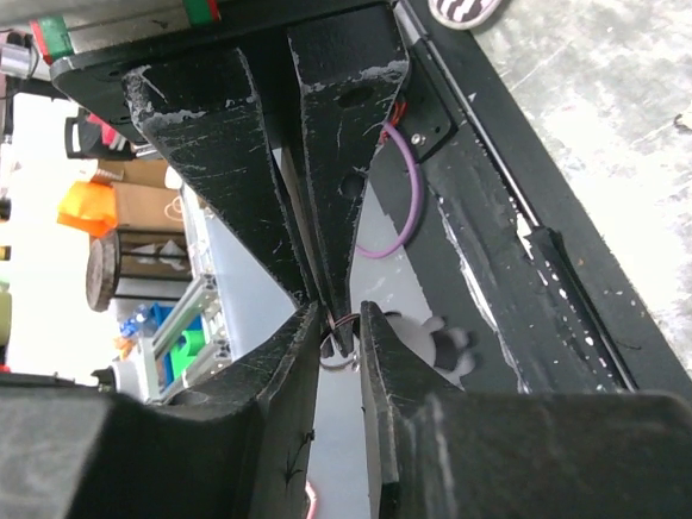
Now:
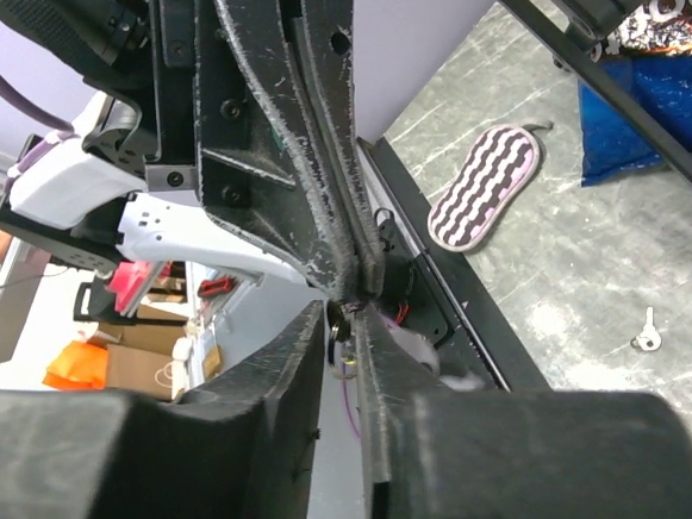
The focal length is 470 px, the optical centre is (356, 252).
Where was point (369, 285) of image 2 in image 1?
moved
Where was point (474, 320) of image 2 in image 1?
[482, 114]
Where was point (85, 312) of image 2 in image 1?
[77, 149]
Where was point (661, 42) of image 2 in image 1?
out of view
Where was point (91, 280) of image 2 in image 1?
[75, 114]
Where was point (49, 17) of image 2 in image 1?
moved
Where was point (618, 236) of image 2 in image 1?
out of view
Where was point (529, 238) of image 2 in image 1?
[556, 0]
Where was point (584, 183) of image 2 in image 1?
out of view
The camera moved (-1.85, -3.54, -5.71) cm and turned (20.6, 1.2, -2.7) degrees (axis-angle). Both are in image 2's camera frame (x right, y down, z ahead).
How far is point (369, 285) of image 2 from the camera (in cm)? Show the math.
In image 1: it moved, so can't triangulate
Depth by eye ≈ 12.7 cm
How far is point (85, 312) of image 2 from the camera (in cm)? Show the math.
In image 1: (77, 149)
Lens distortion: small
With the camera's turn undone = (77, 149) rotated by (-20.6, -1.2, 2.7) degrees = (70, 307)
Disparity in x = 70 - 85 = -15 px
Pixels from centre = 70 - 356 = -286 px
Depth = (focal length · move right - pixels from centre · move ahead) / disparity = (470 · (-1.85) - (-286) · (-5.71)) / (-15) = (-869.5 - 1633.06) / (-15) = -2502.56 / (-15) = 166.8 cm
